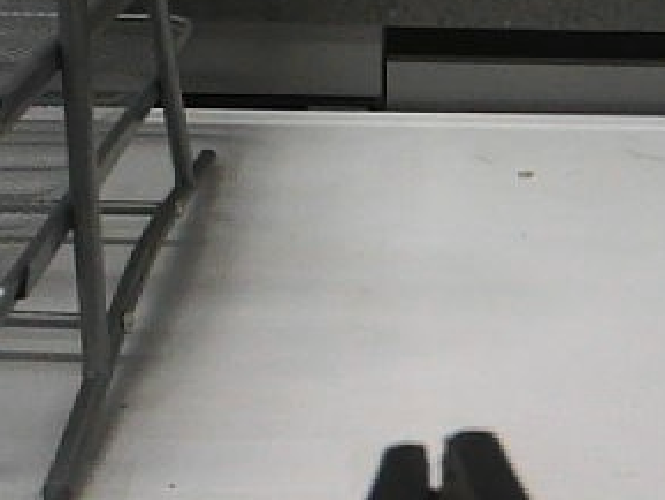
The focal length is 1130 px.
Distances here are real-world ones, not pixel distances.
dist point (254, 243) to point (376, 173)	0.097 m.
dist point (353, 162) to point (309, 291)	0.139 m.
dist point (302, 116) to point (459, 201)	0.145 m.
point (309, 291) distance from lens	0.515 m.
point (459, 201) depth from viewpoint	0.590 m.
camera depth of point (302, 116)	0.693 m.
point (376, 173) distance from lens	0.620 m.
